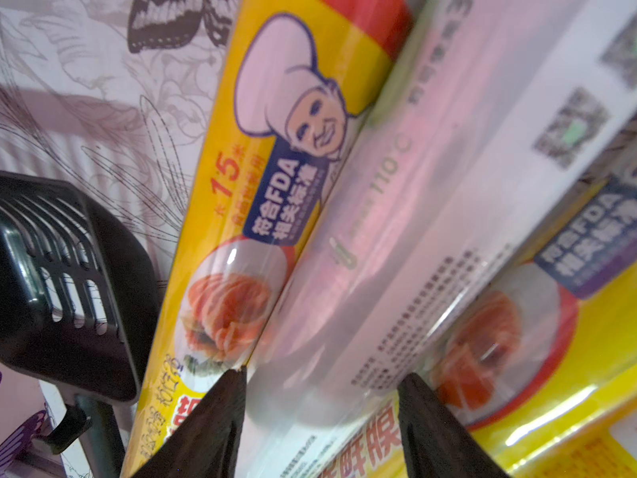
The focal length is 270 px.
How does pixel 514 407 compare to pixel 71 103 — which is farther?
pixel 71 103

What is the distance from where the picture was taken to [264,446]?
97 mm

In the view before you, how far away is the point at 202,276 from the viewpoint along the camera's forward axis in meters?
0.08

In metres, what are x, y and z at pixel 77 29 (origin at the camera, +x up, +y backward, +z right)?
(0.076, -0.105, -0.094)

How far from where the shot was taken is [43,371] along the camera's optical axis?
0.500 ft

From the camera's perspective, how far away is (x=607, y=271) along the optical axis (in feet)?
0.20

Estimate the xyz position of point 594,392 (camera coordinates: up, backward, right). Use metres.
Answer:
(-0.037, -0.068, 0.071)

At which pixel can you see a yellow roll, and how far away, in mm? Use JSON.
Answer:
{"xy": [268, 145], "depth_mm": 64}

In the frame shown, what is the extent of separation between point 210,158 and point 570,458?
0.442 feet

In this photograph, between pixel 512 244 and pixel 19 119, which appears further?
pixel 19 119

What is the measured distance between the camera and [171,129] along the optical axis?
0.363 feet

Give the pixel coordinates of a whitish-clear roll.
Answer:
(388, 207)

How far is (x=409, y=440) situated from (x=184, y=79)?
13.9cm

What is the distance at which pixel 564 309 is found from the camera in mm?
66

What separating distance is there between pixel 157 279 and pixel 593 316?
6.66 inches

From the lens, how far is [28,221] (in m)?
0.14

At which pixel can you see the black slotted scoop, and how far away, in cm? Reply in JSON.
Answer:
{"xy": [49, 257], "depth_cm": 15.0}

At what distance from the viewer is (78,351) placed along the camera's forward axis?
159 millimetres

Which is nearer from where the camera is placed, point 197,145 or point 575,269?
point 575,269

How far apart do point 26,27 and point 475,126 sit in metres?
0.17
